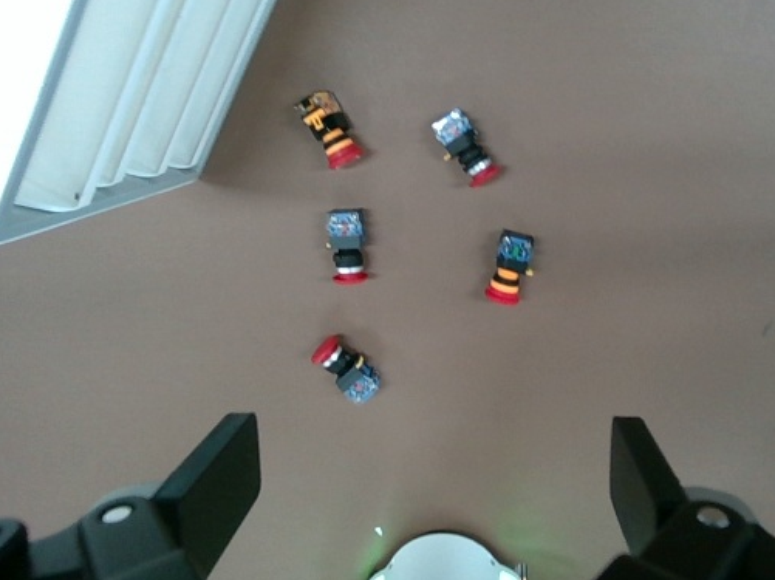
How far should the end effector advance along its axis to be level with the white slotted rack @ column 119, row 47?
Around 24cm
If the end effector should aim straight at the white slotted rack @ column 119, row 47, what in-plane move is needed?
22cm left, then 16cm up
